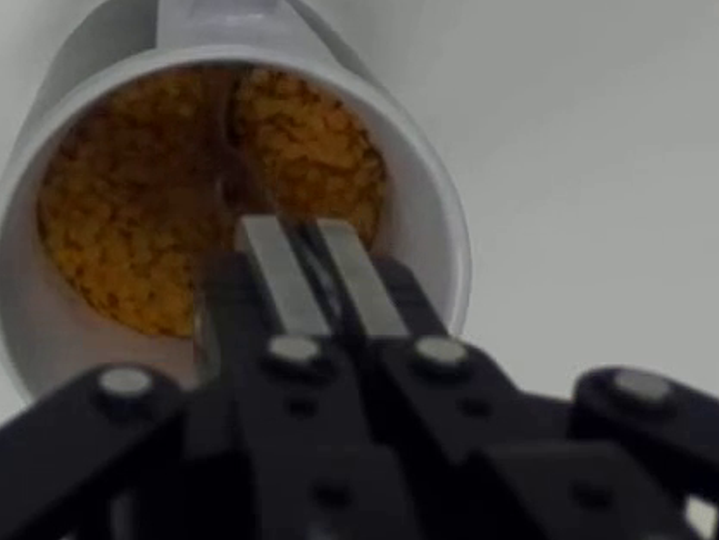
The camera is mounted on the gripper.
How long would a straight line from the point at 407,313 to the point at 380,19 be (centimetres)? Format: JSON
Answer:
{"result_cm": 17.0}
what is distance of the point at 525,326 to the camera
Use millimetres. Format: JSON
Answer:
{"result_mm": 344}
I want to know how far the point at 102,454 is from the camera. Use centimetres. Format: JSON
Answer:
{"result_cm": 10.6}
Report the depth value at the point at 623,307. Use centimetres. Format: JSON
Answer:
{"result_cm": 34.6}
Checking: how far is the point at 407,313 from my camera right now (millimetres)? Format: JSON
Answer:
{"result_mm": 148}
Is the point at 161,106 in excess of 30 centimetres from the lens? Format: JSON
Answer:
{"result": false}
